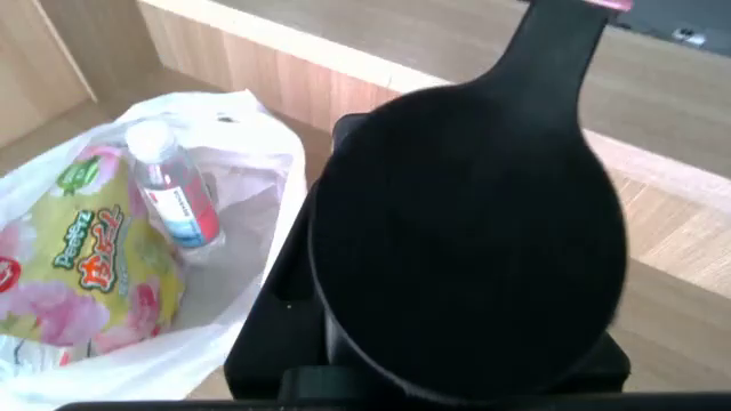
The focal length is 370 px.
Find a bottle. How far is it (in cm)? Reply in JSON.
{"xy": [171, 183], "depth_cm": 35.9}
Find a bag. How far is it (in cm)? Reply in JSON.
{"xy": [189, 347], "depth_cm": 32.4}
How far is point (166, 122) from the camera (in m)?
0.352
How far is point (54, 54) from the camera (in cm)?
56.2
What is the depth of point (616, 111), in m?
0.265
